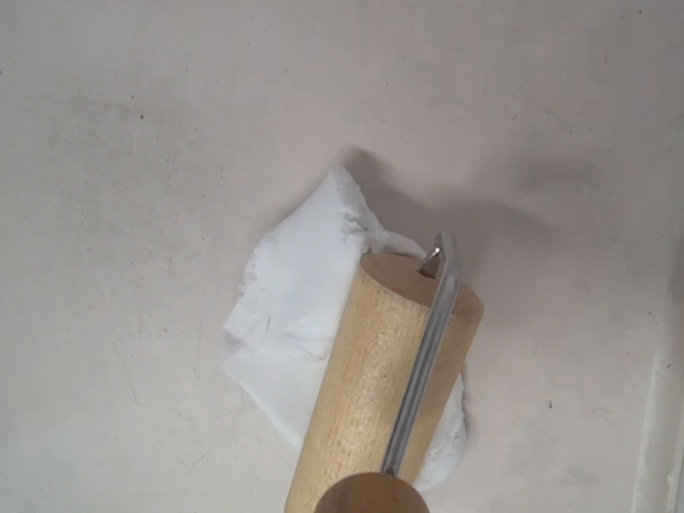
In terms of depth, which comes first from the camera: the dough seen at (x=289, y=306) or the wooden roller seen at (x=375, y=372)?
wooden roller
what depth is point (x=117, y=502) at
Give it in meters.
0.219
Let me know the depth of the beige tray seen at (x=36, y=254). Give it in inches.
8.2
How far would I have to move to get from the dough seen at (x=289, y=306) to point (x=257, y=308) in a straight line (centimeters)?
1.3
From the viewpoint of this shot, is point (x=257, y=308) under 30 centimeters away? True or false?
True
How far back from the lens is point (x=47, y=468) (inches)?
8.8
